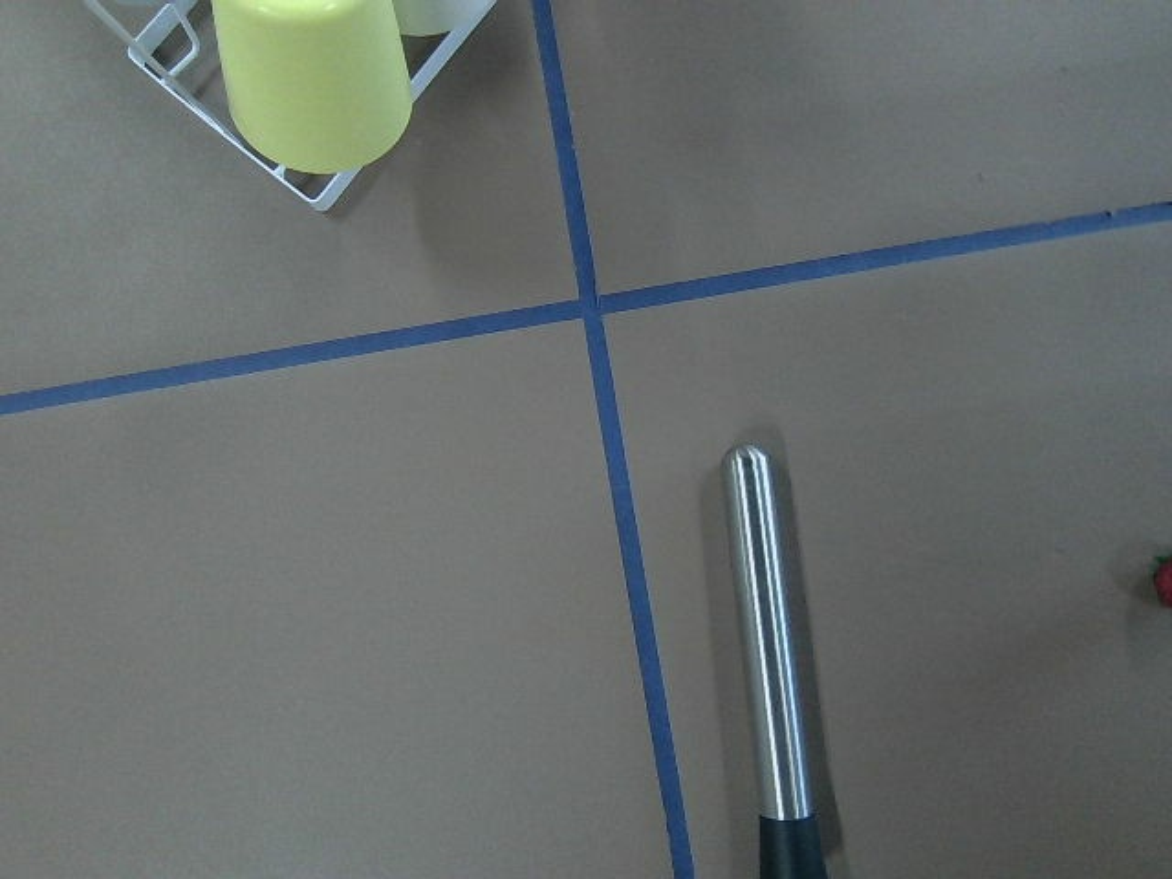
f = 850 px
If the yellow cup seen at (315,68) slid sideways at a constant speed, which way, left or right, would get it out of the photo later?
right
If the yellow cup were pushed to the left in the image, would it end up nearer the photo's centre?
no
